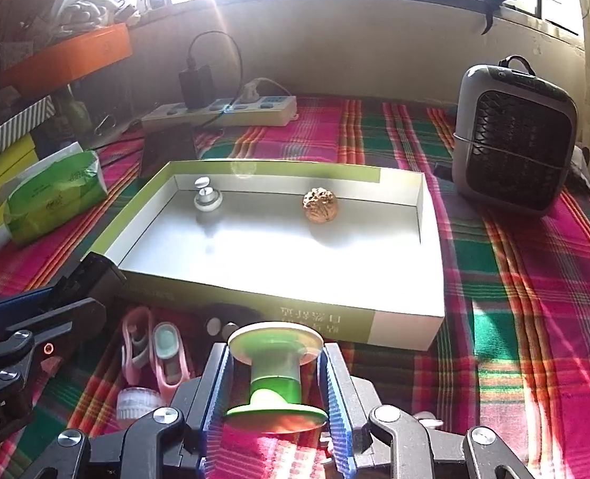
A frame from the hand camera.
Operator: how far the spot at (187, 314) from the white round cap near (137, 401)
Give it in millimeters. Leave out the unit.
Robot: 73
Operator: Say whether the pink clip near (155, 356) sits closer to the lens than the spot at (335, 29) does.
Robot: yep
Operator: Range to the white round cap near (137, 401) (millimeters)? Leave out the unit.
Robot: 131
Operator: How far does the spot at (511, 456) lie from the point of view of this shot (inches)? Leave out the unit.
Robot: 2.1
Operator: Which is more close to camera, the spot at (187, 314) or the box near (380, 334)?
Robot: box near (380, 334)
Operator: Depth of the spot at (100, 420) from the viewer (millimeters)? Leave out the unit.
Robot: 143
